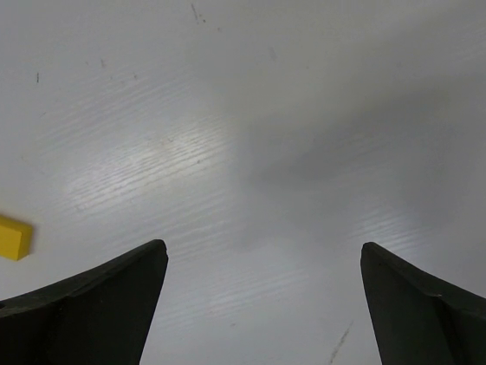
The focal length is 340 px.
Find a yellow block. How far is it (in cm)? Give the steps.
Pixel: (10, 234)
Edge pixels: (2, 256), (13, 220)
Span in pixels = sqrt((13 - 2)**2 + (256 - 220)**2) = 38 px
True span ~ 2.7 cm
Distance from the camera = focal length * true span / span in pixels = 340 * 2.7 / 38 = 24.2 cm
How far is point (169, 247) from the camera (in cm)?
25.6
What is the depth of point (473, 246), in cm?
25.2
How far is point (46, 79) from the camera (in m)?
0.227
